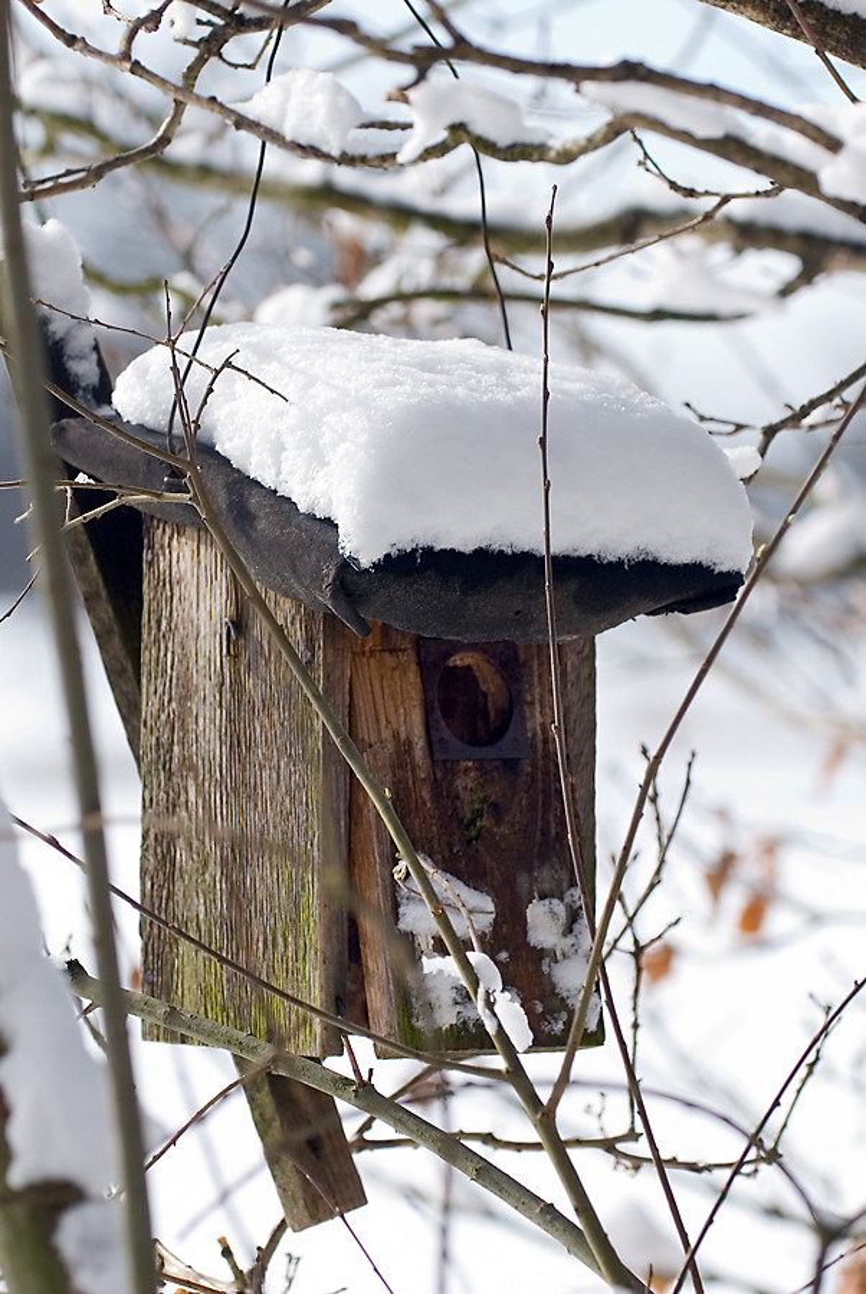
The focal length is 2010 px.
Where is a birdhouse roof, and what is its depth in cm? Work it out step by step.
Pixel: (435, 479)
Edges: (55, 427), (745, 542)
Span in the image = √((745 − 55)² + (542 − 427)²) = 700 px
True span ≈ 33.5 cm
Depth = focal length × true span / span in the image = 2010 × 33.5 / 700 = 96.2 cm
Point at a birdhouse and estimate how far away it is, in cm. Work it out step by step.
Pixel: (393, 663)
Edges: (292, 1224), (436, 347)
Span in the image = √((436 − 292)² + (1224 − 347)²) = 889 px
True span ≈ 44.3 cm
Depth = focal length × true span / span in the image = 2010 × 44.3 / 889 = 100.2 cm
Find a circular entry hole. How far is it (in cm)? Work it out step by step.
Pixel: (473, 699)
Edges: (459, 652), (489, 745)
Span in the image = √((489 − 459)² + (745 − 652)²) = 98 px
True span ≈ 5.2 cm
Depth = focal length × true span / span in the image = 2010 × 5.2 / 98 = 106.7 cm
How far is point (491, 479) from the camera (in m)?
0.932
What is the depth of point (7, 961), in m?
0.668
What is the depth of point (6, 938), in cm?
67.1
